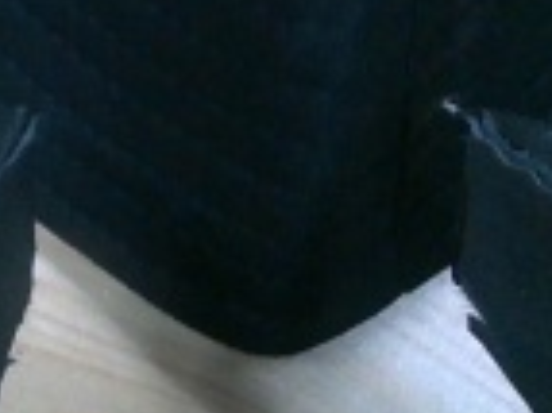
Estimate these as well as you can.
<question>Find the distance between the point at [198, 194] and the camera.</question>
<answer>14.5cm</answer>
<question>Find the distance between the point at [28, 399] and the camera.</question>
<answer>13.7cm</answer>
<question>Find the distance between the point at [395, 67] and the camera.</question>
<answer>15.1cm</answer>
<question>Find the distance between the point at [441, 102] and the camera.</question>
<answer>15.4cm</answer>
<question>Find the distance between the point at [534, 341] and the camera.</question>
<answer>9.0cm</answer>
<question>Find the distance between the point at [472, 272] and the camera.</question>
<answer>10.0cm</answer>
